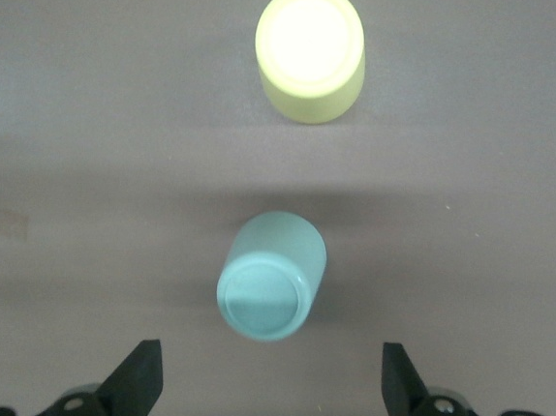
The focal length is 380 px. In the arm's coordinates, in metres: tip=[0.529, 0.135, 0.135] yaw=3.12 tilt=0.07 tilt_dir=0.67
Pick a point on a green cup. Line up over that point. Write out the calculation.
Green cup: at (271, 288)
Going straight down, the gripper lands at: (286, 302)
Offset right in the image ≈ -0.008 m
Offset up in the image ≈ 0.008 m
Image right, in the arm's axes = (cos(yaw), sin(yaw)) = (cos(3.12), sin(3.12)) = (-1.000, 0.022)
Image up, in the arm's axes = (-sin(yaw), cos(yaw)) = (-0.022, -1.000)
Move = offset right × image right + offset up × image up = -0.008 × (-1.000, 0.022) + 0.008 × (-0.022, -1.000) = (0.008, -0.008) m
New position = tip + move = (0.529, 0.135) + (0.008, -0.008) = (0.537, 0.127) m
Distance to move = √(0.008² + (-0.008)²) = 0.011 m
Already lined up (within 0.02 m)? 0.011 < 0.02, so yes
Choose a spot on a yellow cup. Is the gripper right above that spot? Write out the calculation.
Yellow cup: at (311, 50)
Going straight down, the gripper lands at: (286, 302)
Offset right in the image ≈ 0.016 m
Offset up in the image ≈ 0.137 m
Image right, in the arm's axes = (cos(yaw), sin(yaw)) = (cos(3.12), sin(3.12)) = (-1.000, 0.022)
Image up, in the arm's axes = (-sin(yaw), cos(yaw)) = (-0.022, -1.000)
Move = offset right × image right + offset up × image up = 0.016 × (-1.000, 0.022) + 0.137 × (-0.022, -1.000) = (-0.019, -0.137) m
New position = tip + move = (0.529, 0.135) + (-0.019, -0.137) = (0.510, -0.002) m
Distance to move = √((-0.019)² + (-0.137)²) = 0.138 m
Lined up (within 0.02 m)? 0.138 ≥ 0.02, so no
